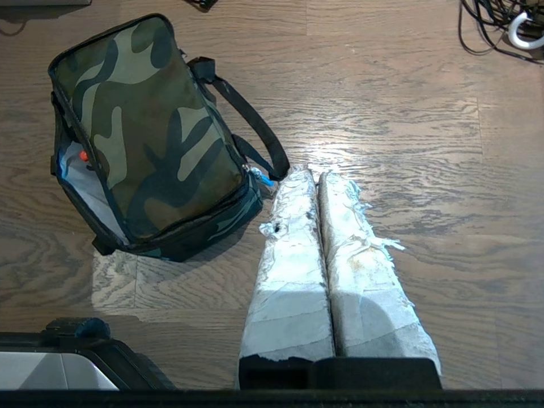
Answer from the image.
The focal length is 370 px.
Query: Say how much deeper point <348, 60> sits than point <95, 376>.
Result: 0.323m.
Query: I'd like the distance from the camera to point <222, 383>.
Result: 0.607m.
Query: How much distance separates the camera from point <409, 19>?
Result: 0.699m.
